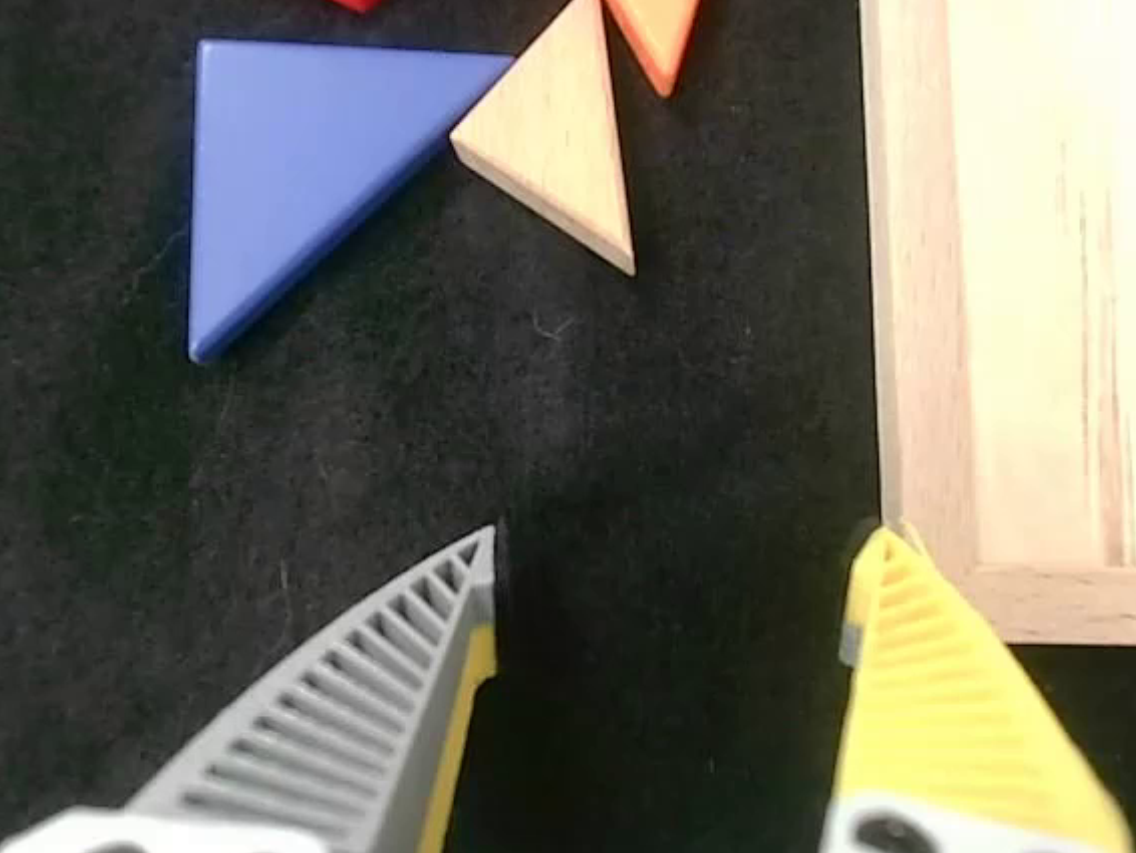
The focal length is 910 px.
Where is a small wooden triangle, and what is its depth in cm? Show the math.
Pixel: (564, 141)
Opposite edges: (453, 148), (617, 127)
Size in the image = sqrt((617 - 453)^2 + (148 - 127)^2) = 165 px
Physical size ≈ 2.5 cm
Distance from the camera = focal length * physical size / size in the image = 910 * 2.5 / 165 = 13.8 cm
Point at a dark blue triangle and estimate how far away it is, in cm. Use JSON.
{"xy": [304, 151], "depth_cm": 13.3}
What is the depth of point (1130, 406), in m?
0.135
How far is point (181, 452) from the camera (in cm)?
13.5
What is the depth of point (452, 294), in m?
0.138
